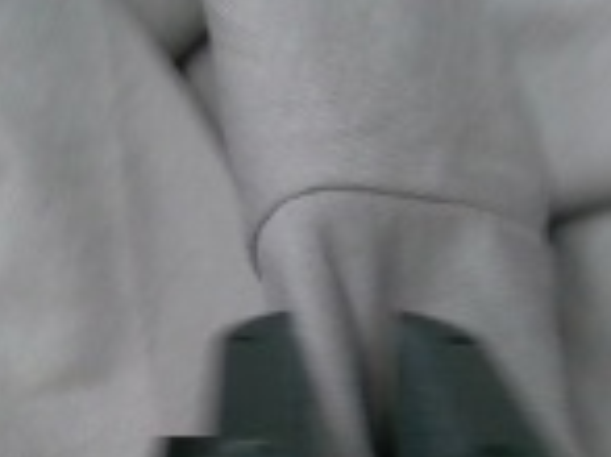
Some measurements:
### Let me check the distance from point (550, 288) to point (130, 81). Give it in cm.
It comes to 9.9 centimeters.

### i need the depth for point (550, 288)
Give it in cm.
Roughly 14.8 centimeters.

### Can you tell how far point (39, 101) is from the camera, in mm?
That's 193 millimeters.

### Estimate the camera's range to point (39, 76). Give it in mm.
Roughly 197 millimeters from the viewpoint.

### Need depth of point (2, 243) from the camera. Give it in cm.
The depth is 17.0 centimeters.

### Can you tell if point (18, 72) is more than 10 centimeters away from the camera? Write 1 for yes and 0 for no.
1

